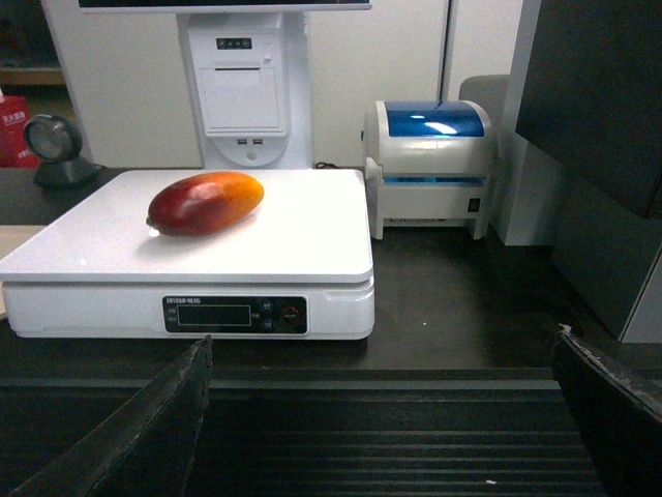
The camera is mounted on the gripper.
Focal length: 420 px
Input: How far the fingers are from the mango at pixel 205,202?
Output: approx. 337 mm
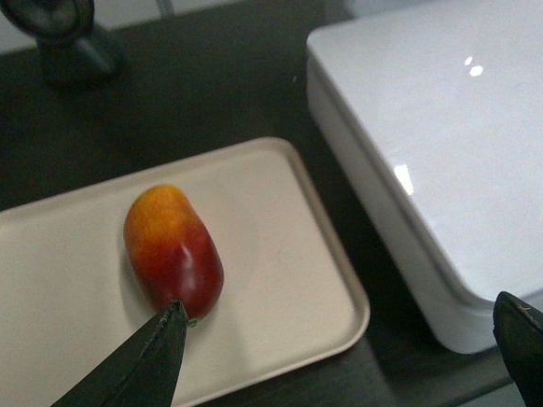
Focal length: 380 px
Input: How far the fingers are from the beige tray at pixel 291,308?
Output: approx. 180 mm
